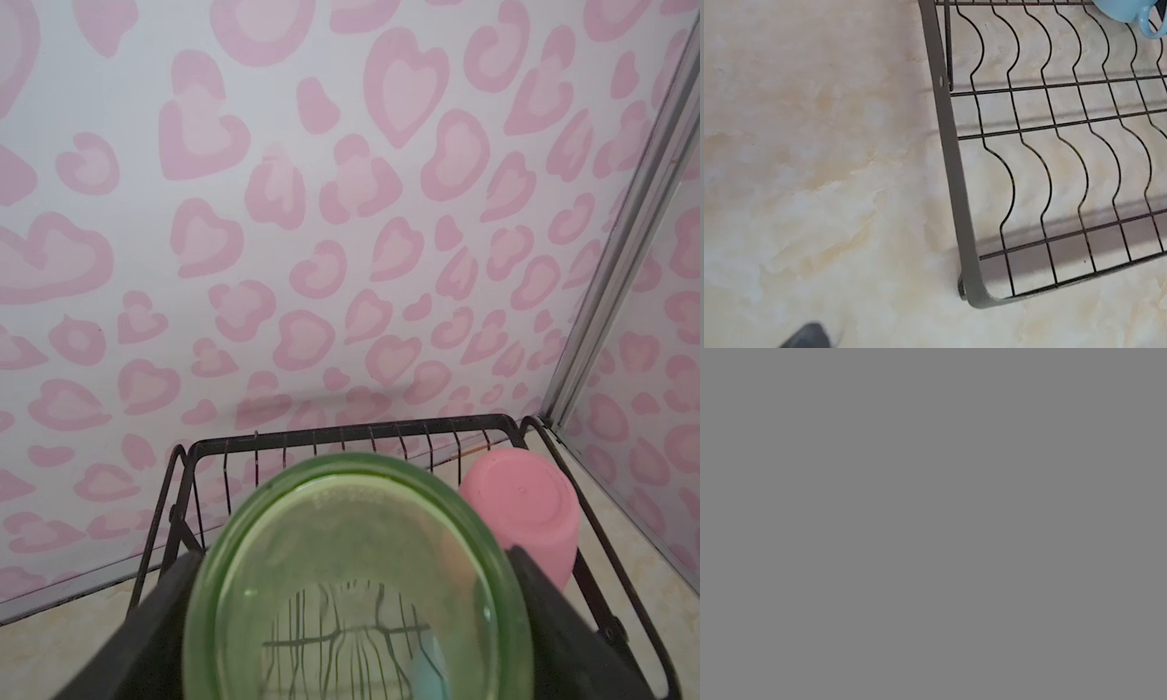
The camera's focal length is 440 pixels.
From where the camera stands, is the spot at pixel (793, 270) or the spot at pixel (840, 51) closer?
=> the spot at pixel (793, 270)
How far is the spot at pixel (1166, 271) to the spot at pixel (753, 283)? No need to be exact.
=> approximately 329 millimeters
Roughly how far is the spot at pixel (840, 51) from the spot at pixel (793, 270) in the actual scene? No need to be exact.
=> approximately 170 millimeters
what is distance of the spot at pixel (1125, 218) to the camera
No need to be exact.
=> approximately 371 millimeters
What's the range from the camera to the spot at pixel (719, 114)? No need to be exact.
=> approximately 374 millimeters
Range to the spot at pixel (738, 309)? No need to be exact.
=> approximately 339 millimeters
